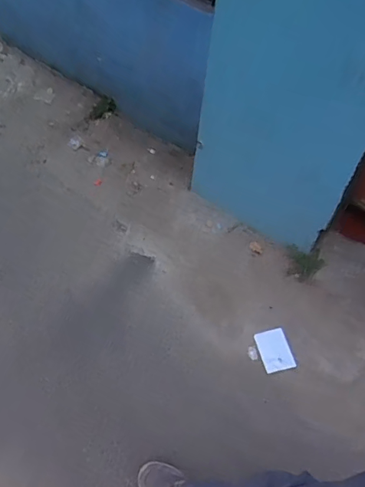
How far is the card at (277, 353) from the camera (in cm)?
156.0
